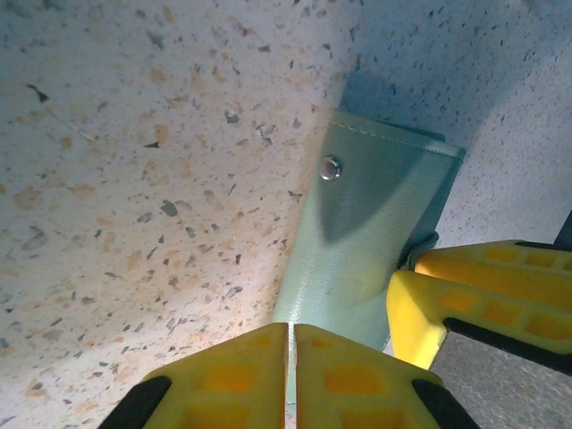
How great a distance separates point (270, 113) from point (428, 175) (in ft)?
0.206

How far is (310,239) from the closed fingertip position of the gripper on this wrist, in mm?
35

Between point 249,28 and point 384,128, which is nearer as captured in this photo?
point 249,28

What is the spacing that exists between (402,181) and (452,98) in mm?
60

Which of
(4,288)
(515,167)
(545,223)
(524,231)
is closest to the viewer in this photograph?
(4,288)

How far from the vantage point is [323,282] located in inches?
4.69

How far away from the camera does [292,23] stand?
8.4 cm

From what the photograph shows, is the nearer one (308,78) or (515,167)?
(308,78)

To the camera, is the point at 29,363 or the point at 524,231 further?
the point at 524,231

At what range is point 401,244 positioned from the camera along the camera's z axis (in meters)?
0.130

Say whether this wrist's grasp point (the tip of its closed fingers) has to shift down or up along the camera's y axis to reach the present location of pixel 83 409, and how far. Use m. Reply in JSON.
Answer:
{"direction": "down", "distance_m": 0.018}

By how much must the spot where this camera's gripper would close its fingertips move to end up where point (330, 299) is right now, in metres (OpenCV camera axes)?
(0.014, -0.004, 0.029)

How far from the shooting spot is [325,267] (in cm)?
11.7

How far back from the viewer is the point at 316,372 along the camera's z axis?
0.217ft

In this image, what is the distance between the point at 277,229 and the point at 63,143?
0.207ft

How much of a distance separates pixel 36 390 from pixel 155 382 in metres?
0.041

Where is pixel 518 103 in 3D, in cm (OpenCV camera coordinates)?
(13.3, -6.3, 19.7)

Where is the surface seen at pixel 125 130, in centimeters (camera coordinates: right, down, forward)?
(-3.2, -1.7, 7.0)

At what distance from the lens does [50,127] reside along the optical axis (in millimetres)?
62

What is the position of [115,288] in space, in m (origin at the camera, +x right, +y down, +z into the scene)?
(-0.041, 0.018, 0.083)

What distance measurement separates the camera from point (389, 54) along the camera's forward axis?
0.362 ft

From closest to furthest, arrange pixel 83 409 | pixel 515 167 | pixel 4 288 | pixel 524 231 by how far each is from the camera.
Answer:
pixel 4 288 < pixel 83 409 < pixel 515 167 < pixel 524 231

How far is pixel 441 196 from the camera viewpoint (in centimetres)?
13.4

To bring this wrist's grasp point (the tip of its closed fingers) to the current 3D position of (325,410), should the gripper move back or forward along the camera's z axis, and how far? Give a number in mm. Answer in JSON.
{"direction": "back", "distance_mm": 38}

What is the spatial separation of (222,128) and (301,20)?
3.3cm

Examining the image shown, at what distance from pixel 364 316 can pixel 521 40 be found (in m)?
0.153

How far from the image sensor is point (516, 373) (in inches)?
3.15
